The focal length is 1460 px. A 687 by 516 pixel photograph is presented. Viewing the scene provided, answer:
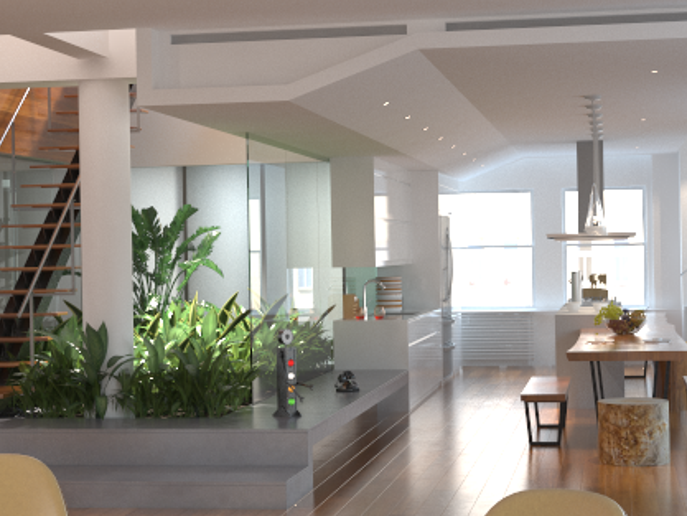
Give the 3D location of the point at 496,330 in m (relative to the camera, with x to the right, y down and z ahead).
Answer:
(1.87, 0.88, 17.77)

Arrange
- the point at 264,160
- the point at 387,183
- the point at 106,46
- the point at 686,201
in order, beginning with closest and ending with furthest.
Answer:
the point at 106,46
the point at 264,160
the point at 387,183
the point at 686,201

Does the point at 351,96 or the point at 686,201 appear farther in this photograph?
the point at 686,201

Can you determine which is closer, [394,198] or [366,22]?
[366,22]

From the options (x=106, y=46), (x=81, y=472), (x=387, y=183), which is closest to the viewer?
(x=81, y=472)

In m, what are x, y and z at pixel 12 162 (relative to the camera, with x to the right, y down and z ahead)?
(-2.66, -0.77, 11.79)

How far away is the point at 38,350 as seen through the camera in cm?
1103

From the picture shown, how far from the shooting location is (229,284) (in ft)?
45.6

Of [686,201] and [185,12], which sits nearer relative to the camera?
[185,12]

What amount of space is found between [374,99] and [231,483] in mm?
2630

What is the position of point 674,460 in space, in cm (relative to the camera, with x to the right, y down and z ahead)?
(218, 134, 959)

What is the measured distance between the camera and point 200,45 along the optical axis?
27.5ft

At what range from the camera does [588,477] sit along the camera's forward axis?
8.98m

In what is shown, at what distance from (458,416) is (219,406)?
11.8 ft

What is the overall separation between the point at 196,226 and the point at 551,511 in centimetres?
1017

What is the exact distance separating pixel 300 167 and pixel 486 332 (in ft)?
21.6

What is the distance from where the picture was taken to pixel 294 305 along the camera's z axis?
37.8 feet

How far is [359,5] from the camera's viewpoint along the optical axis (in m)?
7.67

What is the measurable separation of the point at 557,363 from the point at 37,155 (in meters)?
4.87

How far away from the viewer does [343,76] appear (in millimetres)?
8110

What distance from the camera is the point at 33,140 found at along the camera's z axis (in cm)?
1240

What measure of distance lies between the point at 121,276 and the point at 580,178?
6773 mm

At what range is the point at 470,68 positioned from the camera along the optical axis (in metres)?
8.92
